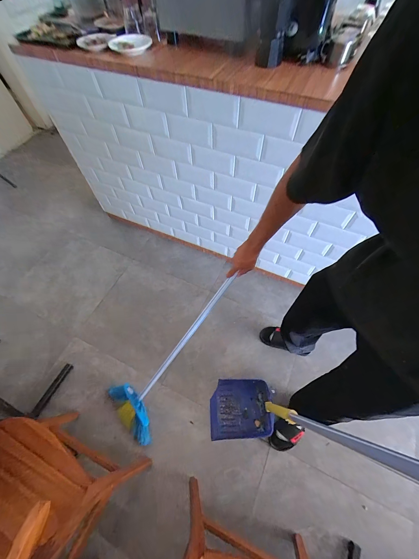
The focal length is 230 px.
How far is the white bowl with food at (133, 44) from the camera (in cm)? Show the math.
Edges: (107, 44), (152, 44)
Physical size ≈ 16.8 cm
Size in the image = 152 − 107 = 45 px
Depth = focal length × physical size ÷ size in the image = 230 × 16.8 ÷ 45 = 85.9 cm
